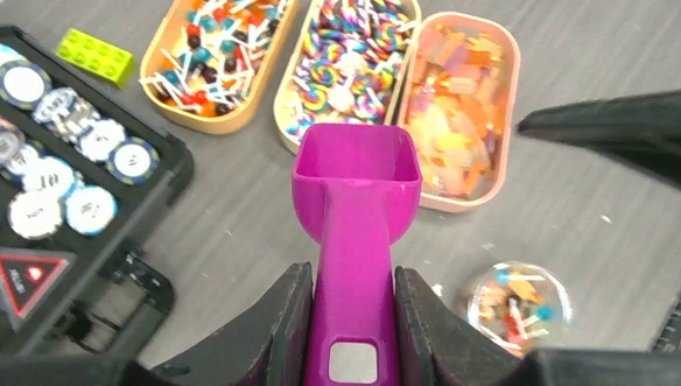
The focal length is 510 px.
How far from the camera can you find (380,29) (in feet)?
1.60

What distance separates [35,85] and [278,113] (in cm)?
20.8

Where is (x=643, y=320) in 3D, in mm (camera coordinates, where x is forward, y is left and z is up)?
(458, -286, -120)

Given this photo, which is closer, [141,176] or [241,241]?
[141,176]

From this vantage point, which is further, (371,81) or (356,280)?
(371,81)

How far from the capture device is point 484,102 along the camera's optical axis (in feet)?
1.61

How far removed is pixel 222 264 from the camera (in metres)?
0.45

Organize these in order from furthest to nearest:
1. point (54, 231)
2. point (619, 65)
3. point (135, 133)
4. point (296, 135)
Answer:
point (619, 65) → point (296, 135) → point (135, 133) → point (54, 231)

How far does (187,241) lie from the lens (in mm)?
458

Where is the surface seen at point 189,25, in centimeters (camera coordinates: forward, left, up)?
(50.2, 14.6, 16.3)

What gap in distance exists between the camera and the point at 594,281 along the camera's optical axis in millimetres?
466

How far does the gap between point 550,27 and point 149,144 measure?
1.401 ft

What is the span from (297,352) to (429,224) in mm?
384

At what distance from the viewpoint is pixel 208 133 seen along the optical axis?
0.49m

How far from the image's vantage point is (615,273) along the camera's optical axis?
18.48 inches

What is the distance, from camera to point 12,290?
0.39 metres

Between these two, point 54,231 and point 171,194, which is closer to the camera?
point 54,231

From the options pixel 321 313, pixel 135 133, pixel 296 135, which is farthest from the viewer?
pixel 296 135

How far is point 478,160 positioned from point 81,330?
0.37 meters

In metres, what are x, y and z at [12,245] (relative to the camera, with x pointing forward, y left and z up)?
(0.400, 0.257, -0.041)

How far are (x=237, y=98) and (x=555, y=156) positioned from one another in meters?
0.32

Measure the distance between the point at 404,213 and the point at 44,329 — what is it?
31.7 cm

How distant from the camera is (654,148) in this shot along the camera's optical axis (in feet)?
0.54
